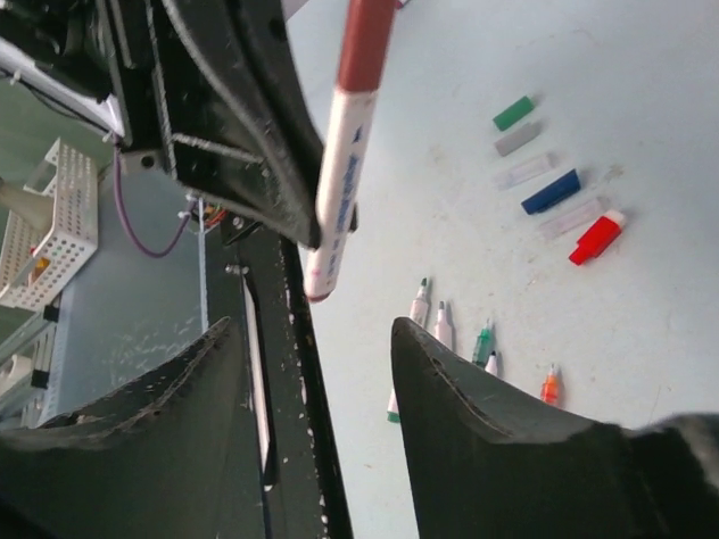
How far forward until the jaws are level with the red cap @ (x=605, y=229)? Moving straight along its axis, the tool tip reaches the level of the red cap @ (x=605, y=229) after 13 centimeters.
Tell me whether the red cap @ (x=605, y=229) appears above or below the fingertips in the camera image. In the camera image, the red cap @ (x=605, y=229) is above the fingertips.
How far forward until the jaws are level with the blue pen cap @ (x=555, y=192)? Moving straight along its axis, the tool tip reaches the level of the blue pen cap @ (x=555, y=192) after 17 centimeters.
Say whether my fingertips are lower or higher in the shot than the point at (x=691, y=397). The fingertips are higher in the shot.
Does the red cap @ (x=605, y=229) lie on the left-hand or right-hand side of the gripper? With respect to the fingers, the red cap @ (x=605, y=229) is located on the right.
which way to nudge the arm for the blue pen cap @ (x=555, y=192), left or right From the hand's current position, the blue pen cap @ (x=555, y=192) is to the right.
